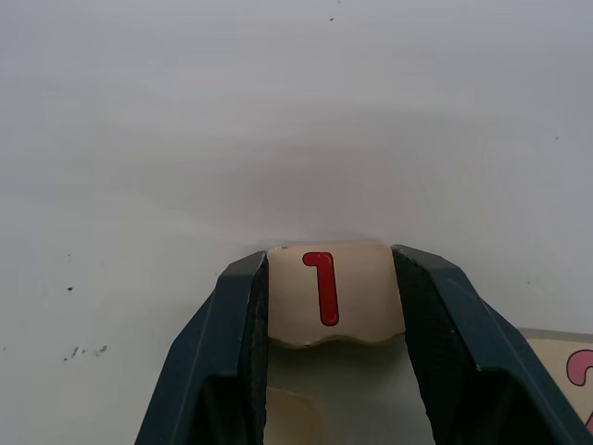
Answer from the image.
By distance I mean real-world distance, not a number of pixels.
As the crow flies, point (278,350) to point (351,225) is 46 millimetres.
Of point (293,315) and point (351,225), the camera is farther from point (351,225).
Relative to the camera, point (459,326) sits at a depth of 64 millimetres.
The estimated distance from point (450,298) to point (459,326) is 7 millimetres.
Between point (450,298) and point (313,218), the one more in the foreground is point (450,298).
